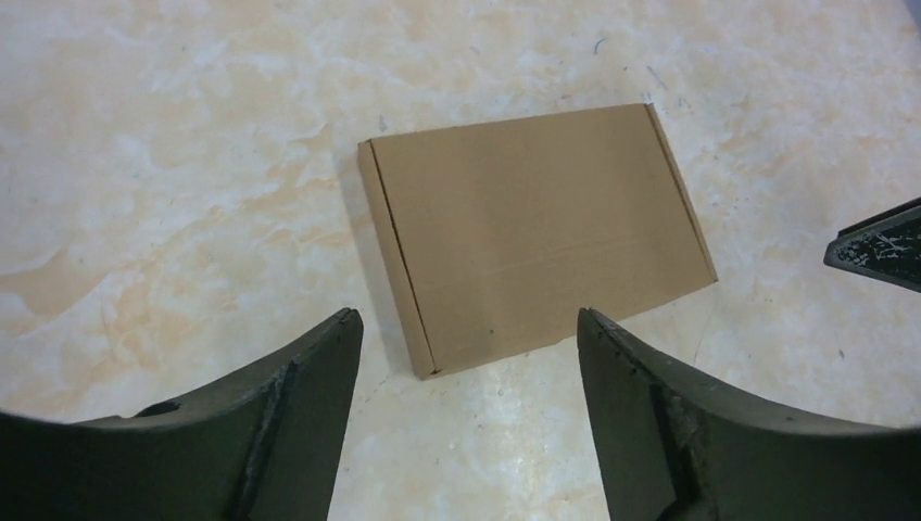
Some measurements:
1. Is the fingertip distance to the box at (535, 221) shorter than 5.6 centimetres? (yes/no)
no
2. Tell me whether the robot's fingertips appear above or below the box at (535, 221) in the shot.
below
